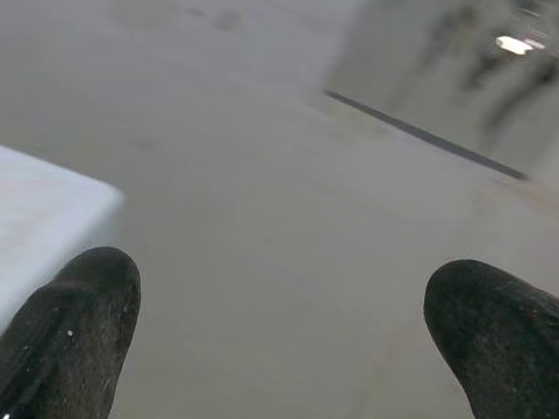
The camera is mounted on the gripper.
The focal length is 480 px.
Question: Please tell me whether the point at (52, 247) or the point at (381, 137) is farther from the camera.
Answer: The point at (381, 137).

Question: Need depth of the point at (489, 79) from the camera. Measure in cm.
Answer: 62.9 centimeters.

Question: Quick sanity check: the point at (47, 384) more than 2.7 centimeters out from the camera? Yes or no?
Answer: Yes.

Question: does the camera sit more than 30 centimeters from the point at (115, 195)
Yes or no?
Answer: Yes.

